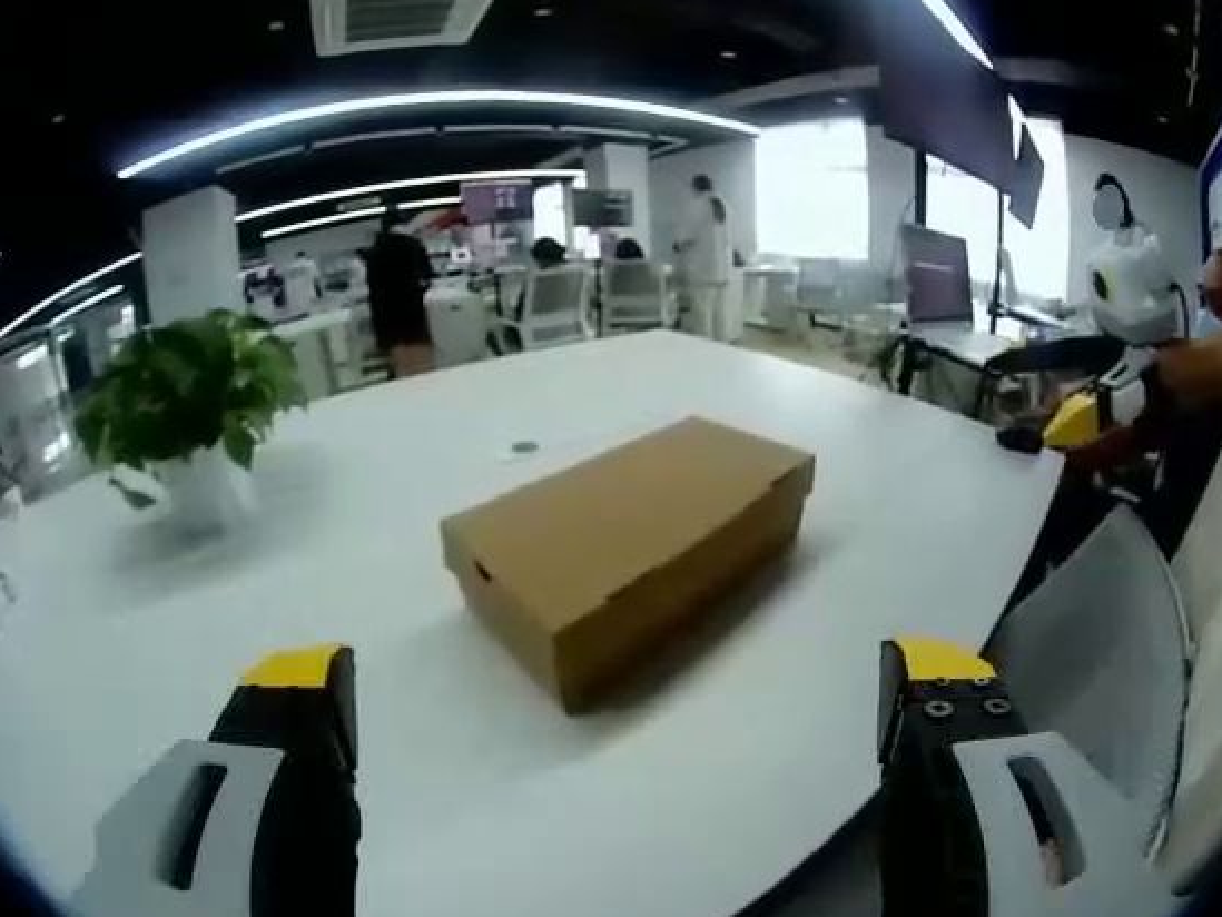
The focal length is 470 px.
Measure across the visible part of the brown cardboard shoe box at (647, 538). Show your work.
True size ≈ 16.2 cm
Opposite edges: (584, 460), (704, 609)
Size in pixels = √((704 − 584)² + (609 − 460)²) = 191 px
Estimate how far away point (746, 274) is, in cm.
456.9
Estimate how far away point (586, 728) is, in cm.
27.0
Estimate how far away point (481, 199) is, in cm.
308.0
